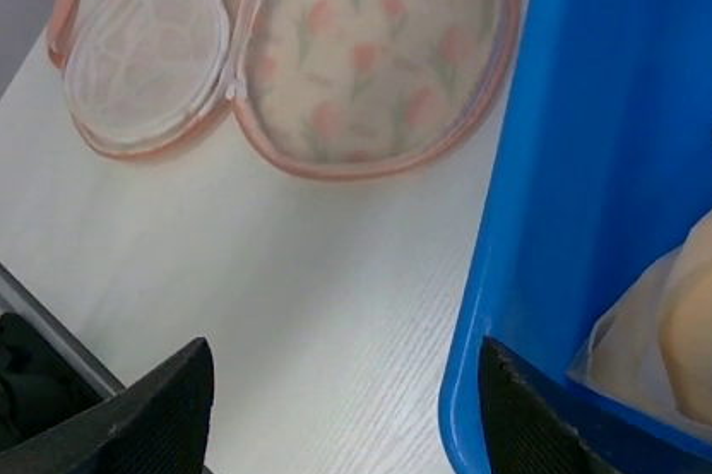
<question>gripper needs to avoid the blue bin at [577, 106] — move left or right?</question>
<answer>left</answer>
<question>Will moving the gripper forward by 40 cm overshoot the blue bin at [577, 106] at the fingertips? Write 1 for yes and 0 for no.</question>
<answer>1</answer>
